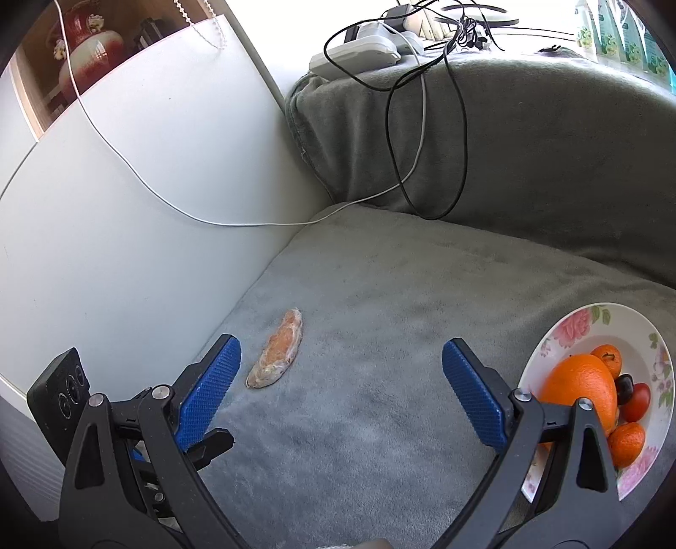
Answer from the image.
Operator: Tell me: point 367,279 or point 285,205, which is nearer the camera?
Options: point 367,279 | point 285,205
Robot: point 367,279
Operator: What distance separates point 390,358 from the camera?
Options: 23 cm | 48 cm
Robot: 23 cm
Operator: Need depth of point 197,426 from the camera.
Options: 6 cm | 4 cm
Robot: 6 cm
Operator: If you measured straight from point 390,358 to point 367,279 with a ruler, what would you get?
Options: 10 cm | 5 cm
Robot: 10 cm
Operator: point 384,316 further from lens than point 300,407
Options: No | Yes
Robot: Yes
Operator: How far back from the lens is point 160,252?
Options: 14 cm | 28 cm
Robot: 28 cm
